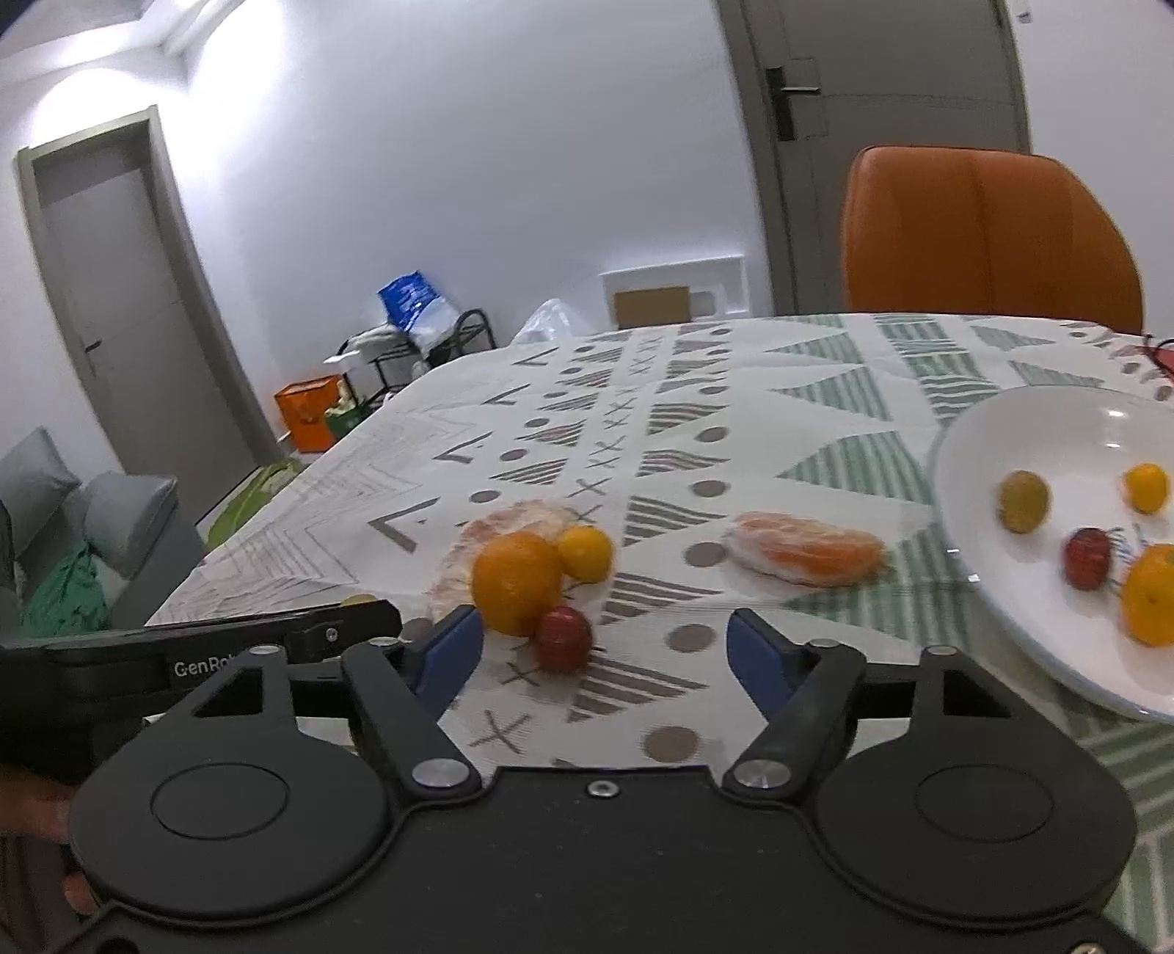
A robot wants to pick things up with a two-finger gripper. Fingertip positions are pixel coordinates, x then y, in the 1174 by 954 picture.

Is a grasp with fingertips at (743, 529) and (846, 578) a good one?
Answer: No

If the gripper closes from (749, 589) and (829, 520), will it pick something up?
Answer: Yes

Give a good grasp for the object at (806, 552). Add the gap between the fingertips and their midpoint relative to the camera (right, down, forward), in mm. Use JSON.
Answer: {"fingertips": [[781, 598], [816, 517]], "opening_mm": 51, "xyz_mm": [81, 29, 214]}

